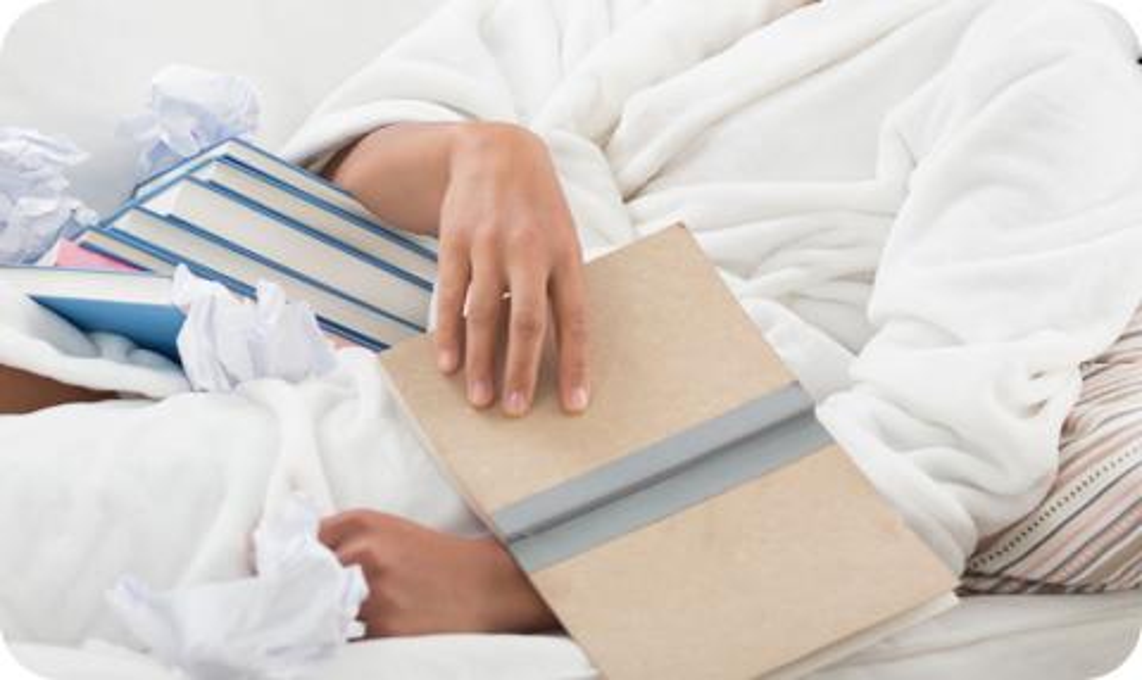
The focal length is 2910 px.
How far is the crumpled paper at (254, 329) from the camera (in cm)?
179.1
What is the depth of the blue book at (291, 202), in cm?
201.6
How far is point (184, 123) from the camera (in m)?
2.129
